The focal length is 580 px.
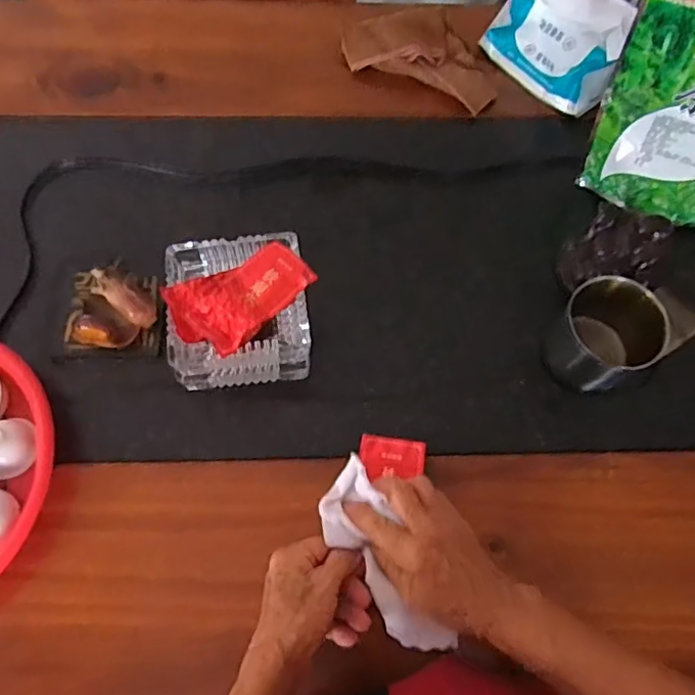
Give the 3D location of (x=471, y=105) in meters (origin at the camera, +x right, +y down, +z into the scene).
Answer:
(0.143, -0.280, 0.662)

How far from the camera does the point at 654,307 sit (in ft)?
1.67

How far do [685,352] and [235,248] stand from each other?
1.455 ft

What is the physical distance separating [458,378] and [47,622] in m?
0.40

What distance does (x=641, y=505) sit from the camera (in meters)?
0.52

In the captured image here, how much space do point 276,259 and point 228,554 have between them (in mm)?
256

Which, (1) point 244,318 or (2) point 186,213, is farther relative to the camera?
(2) point 186,213

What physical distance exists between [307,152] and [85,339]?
318 millimetres

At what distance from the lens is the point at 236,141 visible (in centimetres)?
67.4

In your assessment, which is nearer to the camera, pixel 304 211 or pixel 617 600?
pixel 617 600

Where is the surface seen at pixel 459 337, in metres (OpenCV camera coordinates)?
(0.109, -0.010, 0.569)

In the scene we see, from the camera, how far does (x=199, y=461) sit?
0.54 m

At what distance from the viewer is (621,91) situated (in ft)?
1.90

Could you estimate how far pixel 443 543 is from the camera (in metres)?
0.44

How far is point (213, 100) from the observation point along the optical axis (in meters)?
0.69

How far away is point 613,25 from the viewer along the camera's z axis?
0.60 metres

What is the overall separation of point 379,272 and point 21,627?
16.79 inches

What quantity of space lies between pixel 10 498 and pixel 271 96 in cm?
50.6

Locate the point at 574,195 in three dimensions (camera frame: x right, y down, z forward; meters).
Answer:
(0.256, -0.171, 0.647)

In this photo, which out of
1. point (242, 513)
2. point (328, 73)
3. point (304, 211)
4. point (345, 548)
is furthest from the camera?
point (328, 73)

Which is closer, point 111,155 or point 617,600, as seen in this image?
point 617,600

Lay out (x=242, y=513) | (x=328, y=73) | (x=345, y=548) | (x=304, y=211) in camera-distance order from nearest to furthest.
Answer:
(x=345, y=548)
(x=242, y=513)
(x=304, y=211)
(x=328, y=73)

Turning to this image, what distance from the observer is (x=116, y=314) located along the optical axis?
0.56 meters
